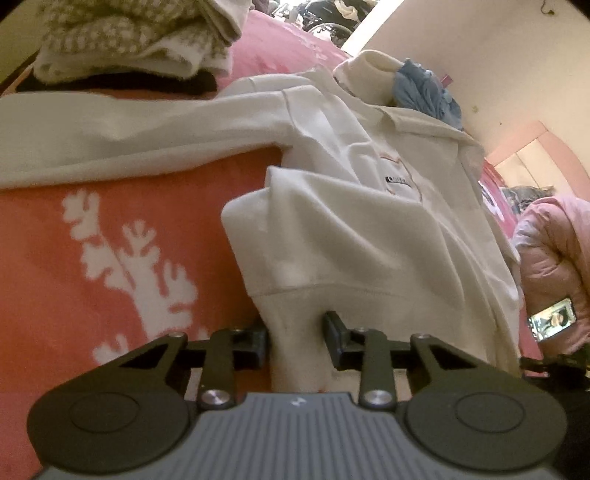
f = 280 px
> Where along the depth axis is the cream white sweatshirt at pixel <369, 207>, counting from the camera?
Its depth is about 15 centimetres.
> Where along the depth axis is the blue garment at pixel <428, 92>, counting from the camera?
Its depth is about 44 centimetres.
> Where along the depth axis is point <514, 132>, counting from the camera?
Its depth is about 124 centimetres.
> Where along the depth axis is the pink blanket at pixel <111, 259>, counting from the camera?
Its depth is about 12 centimetres.
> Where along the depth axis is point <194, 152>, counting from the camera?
Its depth is about 16 centimetres.
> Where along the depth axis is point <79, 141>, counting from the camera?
Its depth is about 12 centimetres.
